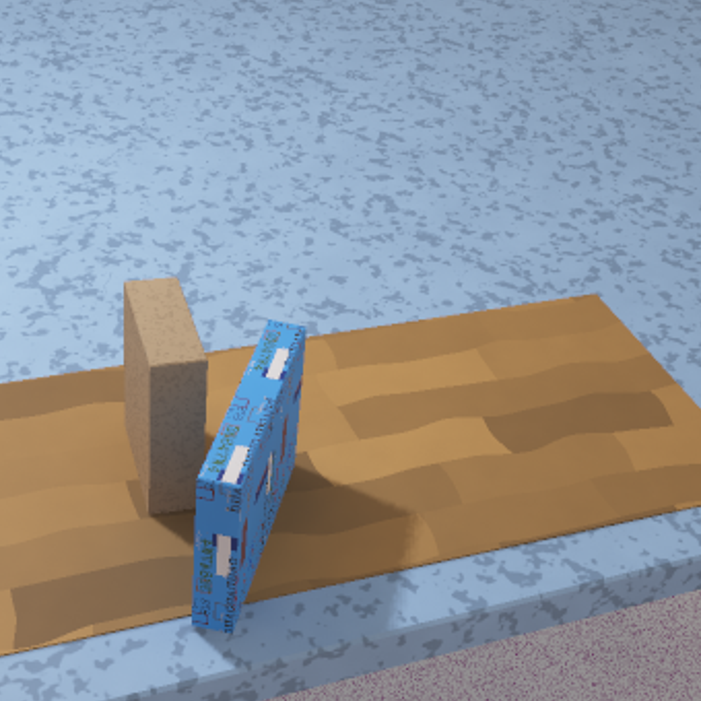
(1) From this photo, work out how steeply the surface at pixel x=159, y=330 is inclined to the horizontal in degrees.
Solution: 0°
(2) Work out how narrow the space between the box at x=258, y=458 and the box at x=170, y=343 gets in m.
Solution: 0.02m
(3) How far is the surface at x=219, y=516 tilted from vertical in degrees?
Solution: 0°
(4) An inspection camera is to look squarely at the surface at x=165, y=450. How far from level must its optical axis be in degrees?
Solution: 0°
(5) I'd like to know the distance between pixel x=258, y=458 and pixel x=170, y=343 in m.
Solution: 0.09m
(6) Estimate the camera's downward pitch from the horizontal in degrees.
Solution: 36°
